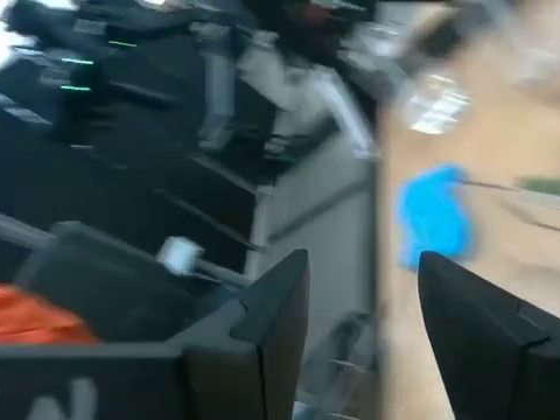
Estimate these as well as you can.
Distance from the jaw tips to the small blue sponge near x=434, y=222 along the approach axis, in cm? 25 cm
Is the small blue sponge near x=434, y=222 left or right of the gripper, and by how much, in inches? right 4 in
